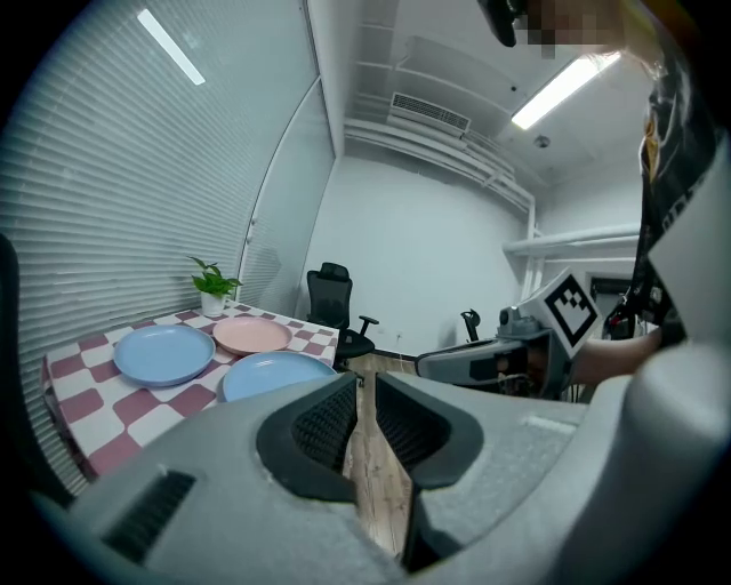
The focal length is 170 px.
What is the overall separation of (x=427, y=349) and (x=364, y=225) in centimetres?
193.8

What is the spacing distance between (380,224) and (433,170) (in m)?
1.224

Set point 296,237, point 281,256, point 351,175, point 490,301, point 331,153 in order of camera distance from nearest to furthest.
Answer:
point 281,256
point 296,237
point 331,153
point 351,175
point 490,301

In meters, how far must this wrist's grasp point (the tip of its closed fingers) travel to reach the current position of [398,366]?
2.359

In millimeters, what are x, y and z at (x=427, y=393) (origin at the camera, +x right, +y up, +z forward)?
(30, -49, 71)

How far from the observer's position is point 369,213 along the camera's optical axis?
212.9 cm

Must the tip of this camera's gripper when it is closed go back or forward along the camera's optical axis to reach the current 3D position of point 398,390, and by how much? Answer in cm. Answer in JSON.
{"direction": "back", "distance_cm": 3.0}

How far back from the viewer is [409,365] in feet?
7.532

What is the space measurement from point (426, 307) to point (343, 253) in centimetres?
134.8

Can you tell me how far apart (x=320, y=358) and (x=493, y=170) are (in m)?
2.792

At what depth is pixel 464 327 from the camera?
237.4 cm

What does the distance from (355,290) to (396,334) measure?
82.6 cm

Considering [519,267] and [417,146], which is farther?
[519,267]

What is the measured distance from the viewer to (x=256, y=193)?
79.0cm

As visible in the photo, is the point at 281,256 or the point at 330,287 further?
the point at 330,287

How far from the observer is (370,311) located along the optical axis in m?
2.237

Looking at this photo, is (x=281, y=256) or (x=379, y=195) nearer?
(x=281, y=256)

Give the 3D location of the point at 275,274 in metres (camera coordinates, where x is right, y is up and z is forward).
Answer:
(-0.718, 0.117, 1.298)

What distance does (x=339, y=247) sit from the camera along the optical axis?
2.123 m

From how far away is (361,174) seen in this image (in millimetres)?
2084

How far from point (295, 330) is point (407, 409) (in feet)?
2.212

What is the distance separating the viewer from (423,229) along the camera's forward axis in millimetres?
2211

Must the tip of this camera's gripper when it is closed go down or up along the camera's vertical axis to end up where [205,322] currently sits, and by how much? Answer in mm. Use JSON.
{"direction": "down", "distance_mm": 67}

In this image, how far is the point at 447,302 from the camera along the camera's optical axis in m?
2.321

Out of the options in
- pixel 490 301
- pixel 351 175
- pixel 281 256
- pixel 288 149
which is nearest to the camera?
pixel 288 149

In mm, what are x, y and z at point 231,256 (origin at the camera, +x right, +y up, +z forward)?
(-694, 171, 757)

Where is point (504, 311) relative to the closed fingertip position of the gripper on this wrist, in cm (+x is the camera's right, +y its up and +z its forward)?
(17.8, 2.4, 8.2)
